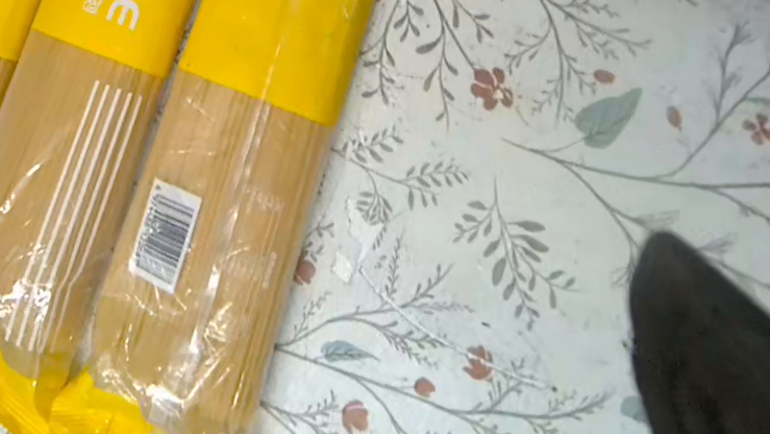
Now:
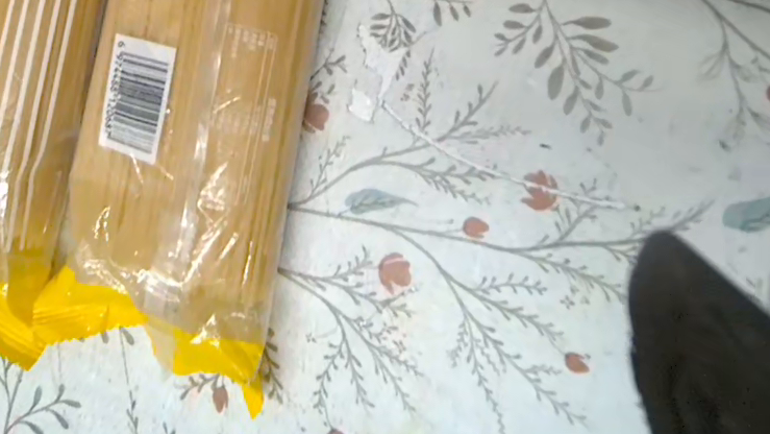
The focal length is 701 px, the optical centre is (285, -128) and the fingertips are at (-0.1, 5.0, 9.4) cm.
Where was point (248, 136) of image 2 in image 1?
[251, 281]
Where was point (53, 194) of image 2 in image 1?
[82, 307]
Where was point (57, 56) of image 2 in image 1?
[104, 190]
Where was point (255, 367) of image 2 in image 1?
out of view
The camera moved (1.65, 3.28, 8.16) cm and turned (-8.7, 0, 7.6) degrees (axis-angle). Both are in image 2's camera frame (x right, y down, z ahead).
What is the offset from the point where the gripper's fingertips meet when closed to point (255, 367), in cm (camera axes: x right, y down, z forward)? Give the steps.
In image 1: out of view, so can't triangulate
Depth by eye ~ 23.5 cm
Right of the camera ~ -1.0 cm
Down from the camera ~ 15.6 cm
Offset = (right, down, depth) - fingertips = (-1.0, 15.6, 23.5) - (-0.1, 5.0, 9.4) = (-0.9, 10.6, 14.1) cm
Between the fingers? no
